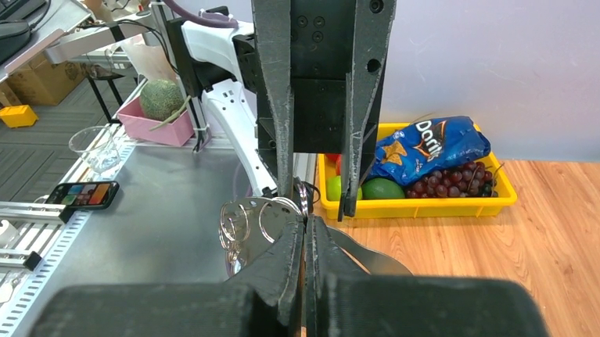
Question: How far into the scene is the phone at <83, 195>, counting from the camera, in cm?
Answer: 72.7

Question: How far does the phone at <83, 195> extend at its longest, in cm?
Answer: 15.1

